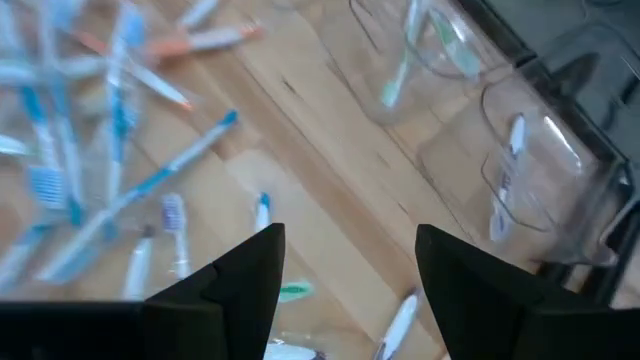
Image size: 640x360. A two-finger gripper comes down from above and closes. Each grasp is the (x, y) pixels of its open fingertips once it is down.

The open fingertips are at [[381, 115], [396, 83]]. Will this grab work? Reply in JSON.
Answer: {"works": true}

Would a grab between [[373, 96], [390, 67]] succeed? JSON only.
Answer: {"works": false, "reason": "slips"}

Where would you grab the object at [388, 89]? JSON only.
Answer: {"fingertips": [[373, 84], [403, 112]]}

